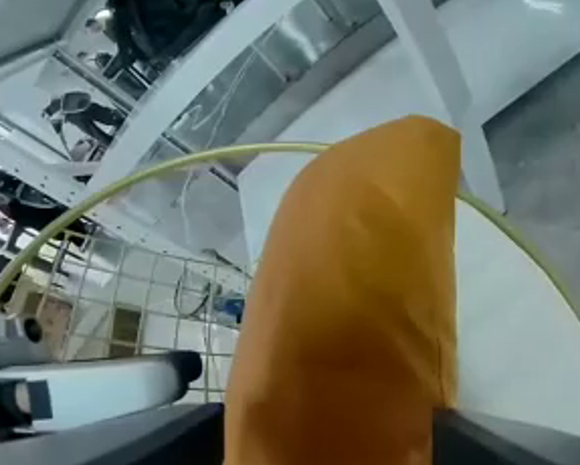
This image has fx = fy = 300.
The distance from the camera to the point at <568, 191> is 22.1 in.
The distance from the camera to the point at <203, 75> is 19.8 in.
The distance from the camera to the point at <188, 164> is 14.5 in.
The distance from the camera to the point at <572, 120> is 24.0 in.
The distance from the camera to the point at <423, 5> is 13.1 in.
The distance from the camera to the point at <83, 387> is 4.6 in.
